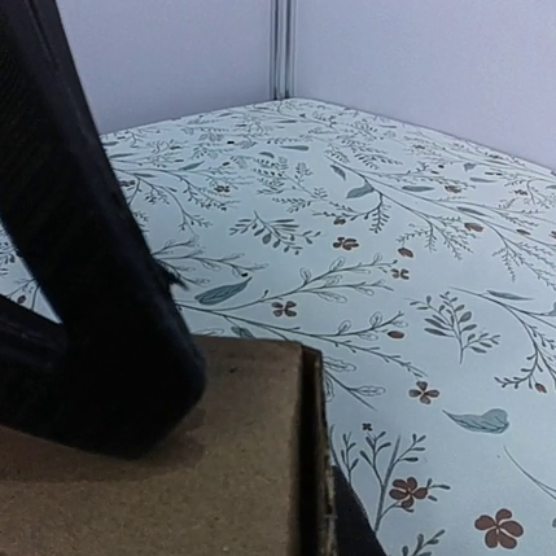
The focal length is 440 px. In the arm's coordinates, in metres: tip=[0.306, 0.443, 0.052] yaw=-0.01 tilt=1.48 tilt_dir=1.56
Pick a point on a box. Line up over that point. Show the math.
Box: pixel (232, 493)
Spot straight below the gripper: (296, 484)
Gap right in the image ≈ -0.009 m
Gap up in the image ≈ -0.028 m
Image right, in the arm's axes = (cos(yaw), sin(yaw)) = (cos(-0.01), sin(-0.01)) = (1.000, -0.010)
Image up, in the arm's axes = (-sin(yaw), cos(yaw)) = (0.010, 1.000)
Move = gap right · image right + gap up · image up = -0.009 · (1.000, -0.010) + (-0.028) · (0.010, 1.000) = (-0.009, -0.028) m
Target = tip + move = (0.306, 0.443) + (-0.009, -0.028) = (0.297, 0.415) m
Length of the move = √((-0.009)² + (-0.028)²) = 0.029 m
Lined up before the move (within 0.02 m)? 0.029 ≥ 0.02, so no
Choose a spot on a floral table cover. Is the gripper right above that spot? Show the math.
Floral table cover: pixel (503, 316)
Spot straight below the gripper: (296, 484)
Gap right in the image ≈ 0.114 m
Gap up in the image ≈ 0.119 m
Image right, in the arm's axes = (cos(yaw), sin(yaw)) = (cos(-0.01), sin(-0.01)) = (1.000, -0.010)
Image up, in the arm's axes = (-sin(yaw), cos(yaw)) = (0.010, 1.000)
Move = gap right · image right + gap up · image up = 0.114 · (1.000, -0.010) + 0.119 · (0.010, 1.000) = (0.115, 0.118) m
Target = tip + move = (0.306, 0.443) + (0.115, 0.118) = (0.421, 0.561) m
Length of the move = √(0.115² + 0.118²) = 0.165 m
Lined up (within 0.02 m)? 0.165 ≥ 0.02, so no
